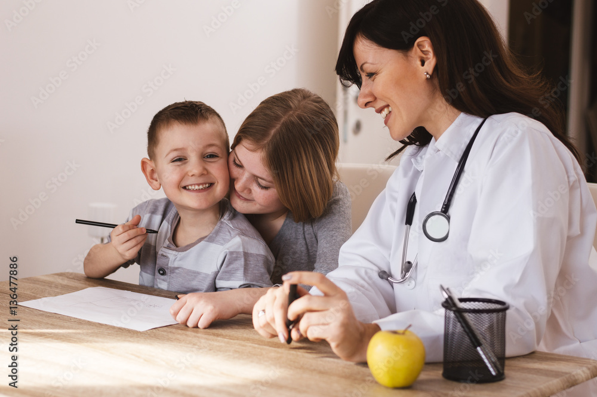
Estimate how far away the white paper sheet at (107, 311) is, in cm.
128.4
